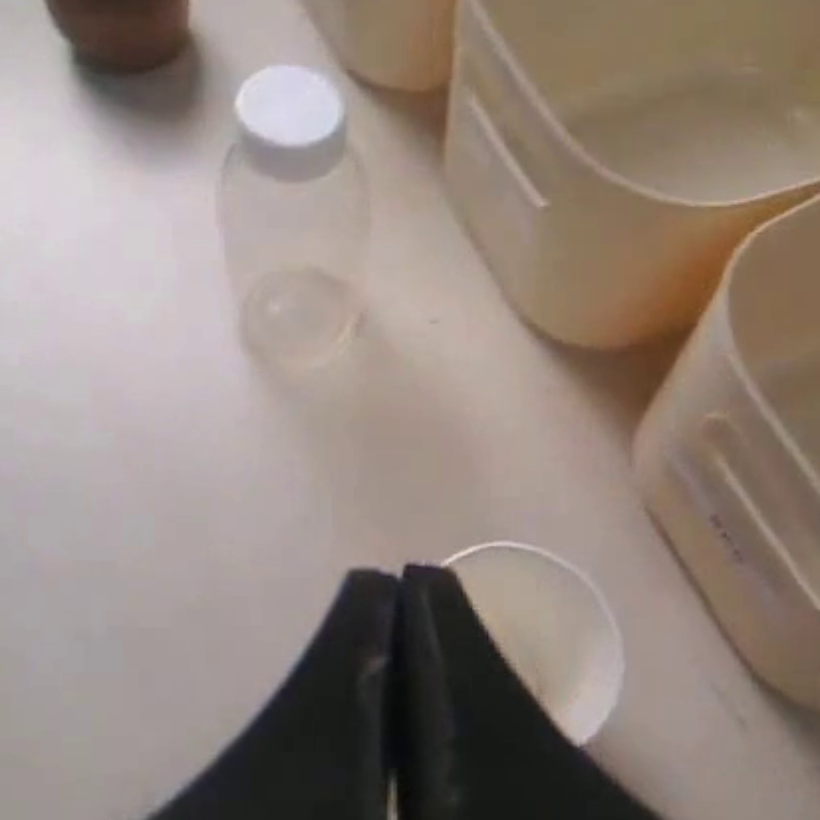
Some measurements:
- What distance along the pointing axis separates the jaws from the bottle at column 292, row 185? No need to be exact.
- 0.25 m.
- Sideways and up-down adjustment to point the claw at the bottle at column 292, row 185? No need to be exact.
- 0.04 m left / 0.01 m up.
